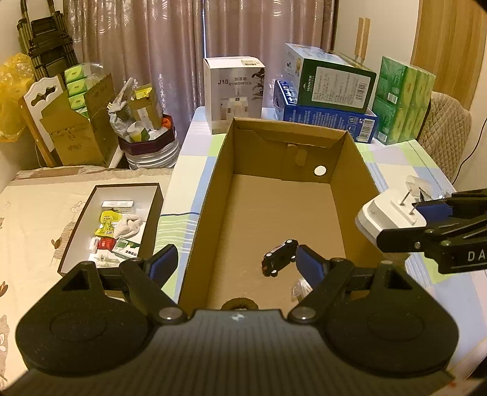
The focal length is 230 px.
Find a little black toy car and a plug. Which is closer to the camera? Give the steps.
Little black toy car: pixel (280, 257), depth ~ 30.8 cm
Plug: pixel (390, 217), depth ~ 15.4 cm
Depths: 15.4 < 30.8
Closer: plug
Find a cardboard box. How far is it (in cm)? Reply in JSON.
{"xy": [209, 195], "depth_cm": 25.6}
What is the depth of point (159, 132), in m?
1.019
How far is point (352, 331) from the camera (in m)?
0.047
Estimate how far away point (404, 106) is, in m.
0.504
